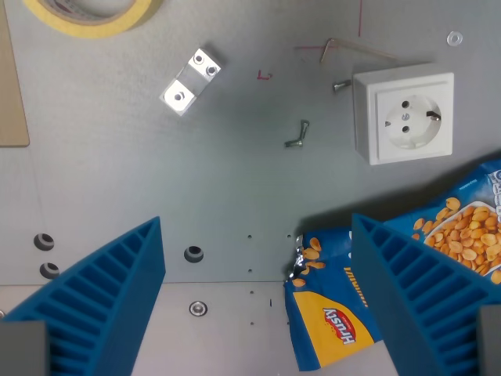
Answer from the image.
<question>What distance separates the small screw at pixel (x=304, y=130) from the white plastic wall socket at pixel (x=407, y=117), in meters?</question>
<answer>Roughly 0.081 m</answer>
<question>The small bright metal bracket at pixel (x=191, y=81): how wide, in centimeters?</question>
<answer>Roughly 2.2 cm</answer>
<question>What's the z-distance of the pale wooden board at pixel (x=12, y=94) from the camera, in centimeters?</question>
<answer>Roughly 38.3 cm</answer>
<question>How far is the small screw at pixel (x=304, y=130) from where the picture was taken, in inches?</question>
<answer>Roughly 15.4 in</answer>
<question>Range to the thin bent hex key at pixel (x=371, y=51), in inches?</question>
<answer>Roughly 14.6 in</answer>
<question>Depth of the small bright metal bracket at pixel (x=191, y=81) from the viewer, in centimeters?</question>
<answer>Roughly 35.6 cm</answer>
